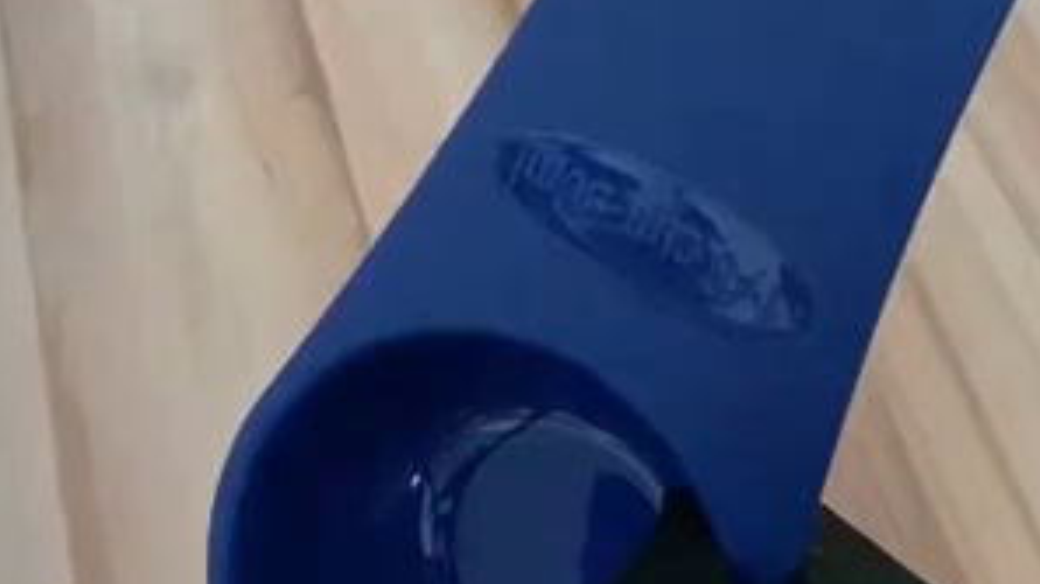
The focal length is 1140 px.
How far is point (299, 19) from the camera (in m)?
0.446
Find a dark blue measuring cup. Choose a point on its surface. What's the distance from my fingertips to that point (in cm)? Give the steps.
Where the fingertips would meet: pixel (754, 531), depth ≈ 10.9 cm
Dark blue measuring cup: pixel (579, 351), depth ≈ 9.6 cm
Forward = object depth − fingertip depth = 9.6 − 10.9 = -1.3 cm
Right of the fingertips ≈ -1.6 cm
Down from the fingertips ≈ -1.7 cm
Total distance = √(forward² + right² + down²) = √((-1.3)² + (-1.6)² + (-1.7)²) = 2.7 cm
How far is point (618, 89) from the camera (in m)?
0.103
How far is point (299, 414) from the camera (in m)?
0.102
